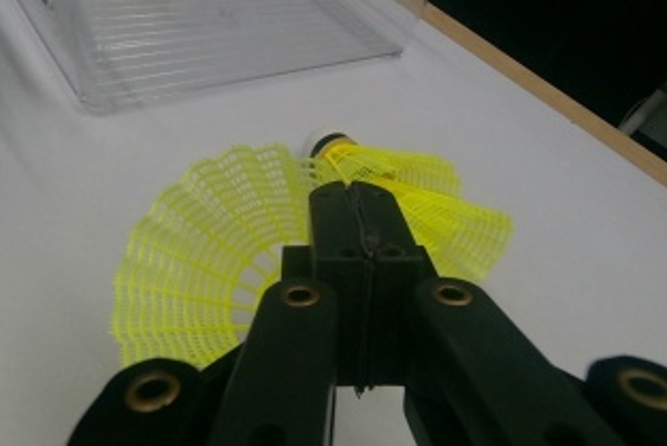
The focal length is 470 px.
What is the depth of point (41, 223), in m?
0.187
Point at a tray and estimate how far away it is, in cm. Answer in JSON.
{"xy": [169, 13], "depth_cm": 22.2}
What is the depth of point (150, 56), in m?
0.237
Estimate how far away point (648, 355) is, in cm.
23.2
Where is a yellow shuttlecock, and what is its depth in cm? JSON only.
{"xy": [435, 216], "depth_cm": 17.8}
